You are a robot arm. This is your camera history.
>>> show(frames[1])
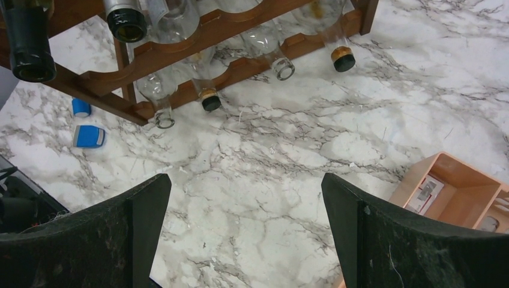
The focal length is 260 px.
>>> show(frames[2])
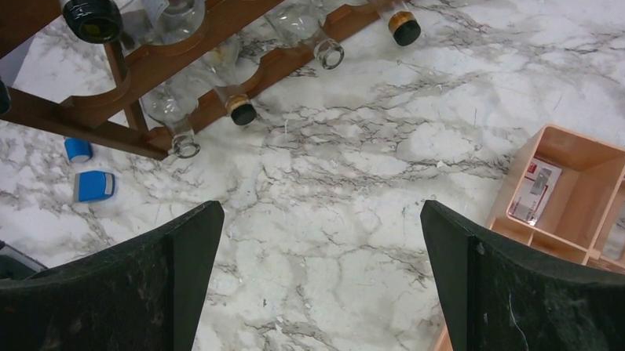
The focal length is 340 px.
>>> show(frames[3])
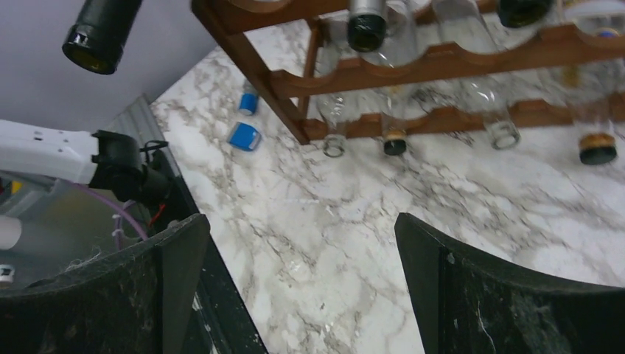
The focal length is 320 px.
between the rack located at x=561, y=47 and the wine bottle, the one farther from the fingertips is the rack.
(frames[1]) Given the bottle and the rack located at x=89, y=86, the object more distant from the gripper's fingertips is the rack.
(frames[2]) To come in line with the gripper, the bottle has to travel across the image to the right.
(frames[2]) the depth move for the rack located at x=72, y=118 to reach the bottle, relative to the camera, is closer
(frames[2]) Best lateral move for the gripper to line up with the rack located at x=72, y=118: left.
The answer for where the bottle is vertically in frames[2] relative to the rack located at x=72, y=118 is up.
